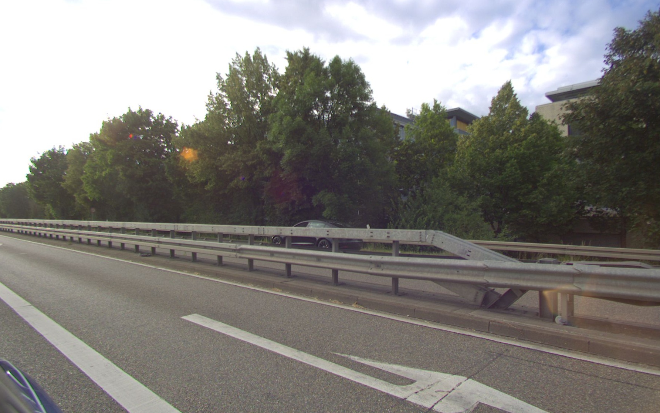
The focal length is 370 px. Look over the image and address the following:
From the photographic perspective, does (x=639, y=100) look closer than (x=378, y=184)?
Yes

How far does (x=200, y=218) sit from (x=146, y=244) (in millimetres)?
23180

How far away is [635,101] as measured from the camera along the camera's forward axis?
11974mm

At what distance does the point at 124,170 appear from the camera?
124 feet

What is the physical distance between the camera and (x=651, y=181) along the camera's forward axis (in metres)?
15.7

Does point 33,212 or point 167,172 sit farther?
point 33,212

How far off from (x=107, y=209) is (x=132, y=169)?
14155 mm

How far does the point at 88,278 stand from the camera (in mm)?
8367

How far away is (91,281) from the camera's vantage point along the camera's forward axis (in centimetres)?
807

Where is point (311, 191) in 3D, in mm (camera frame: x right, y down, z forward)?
(-1248, -954, 24674)

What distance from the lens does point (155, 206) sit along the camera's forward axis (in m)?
41.2

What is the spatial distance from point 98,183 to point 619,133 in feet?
152

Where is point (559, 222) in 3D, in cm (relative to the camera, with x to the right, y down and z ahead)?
(1391, 98, 2265)

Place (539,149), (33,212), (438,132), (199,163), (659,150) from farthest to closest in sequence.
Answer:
(33,212)
(438,132)
(199,163)
(539,149)
(659,150)

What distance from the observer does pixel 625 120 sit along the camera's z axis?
42.4 ft

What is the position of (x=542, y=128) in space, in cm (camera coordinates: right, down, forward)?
(1308, -469, 2294)

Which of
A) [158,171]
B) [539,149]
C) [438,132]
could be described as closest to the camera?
[539,149]

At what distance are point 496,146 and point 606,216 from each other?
34.6 ft

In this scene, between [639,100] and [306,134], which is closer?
[639,100]

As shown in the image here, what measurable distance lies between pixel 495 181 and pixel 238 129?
17501 millimetres

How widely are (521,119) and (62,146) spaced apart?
68.7m

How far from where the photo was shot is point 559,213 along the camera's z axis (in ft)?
77.0

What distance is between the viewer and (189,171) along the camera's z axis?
3046 cm
